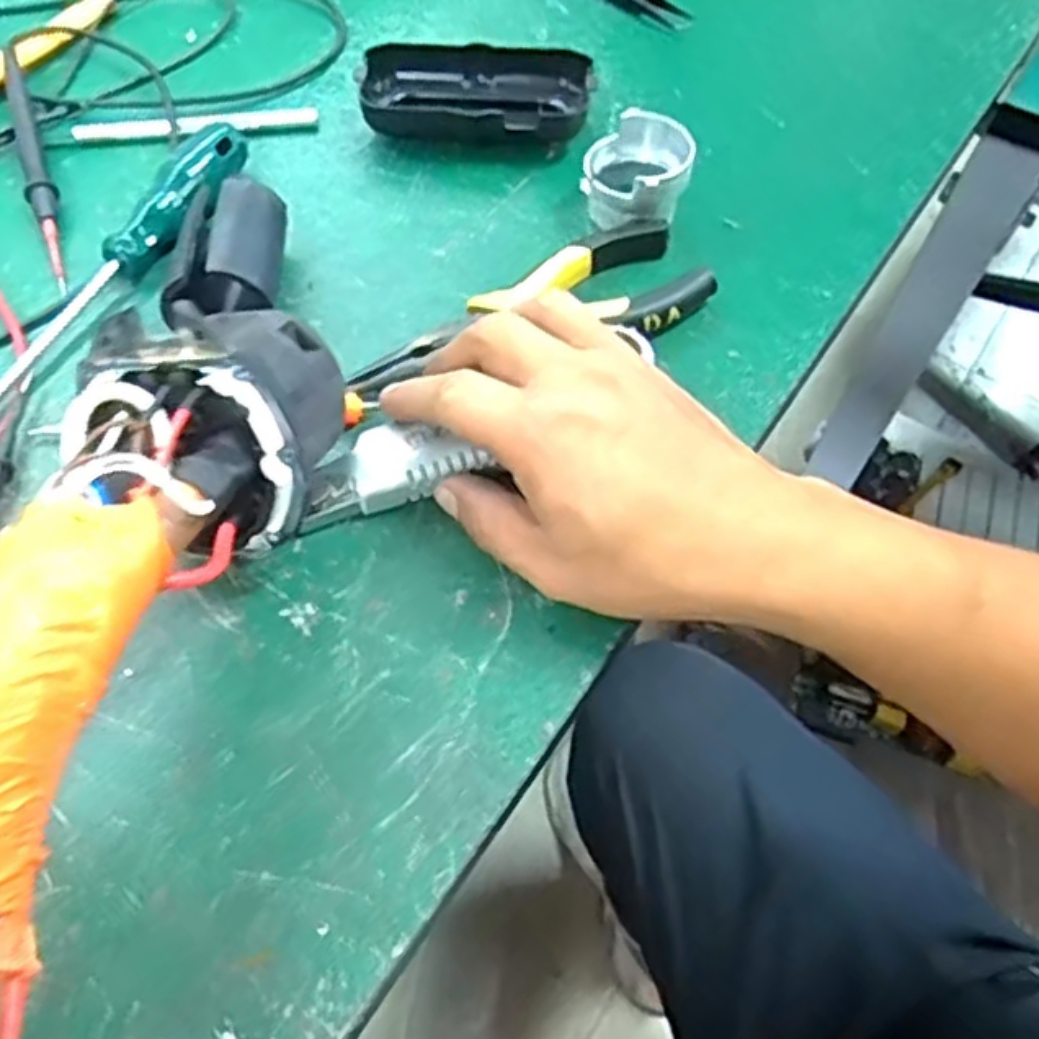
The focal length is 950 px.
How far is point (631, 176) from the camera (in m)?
0.39
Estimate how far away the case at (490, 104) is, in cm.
45.7
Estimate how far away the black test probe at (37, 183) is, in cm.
43.9
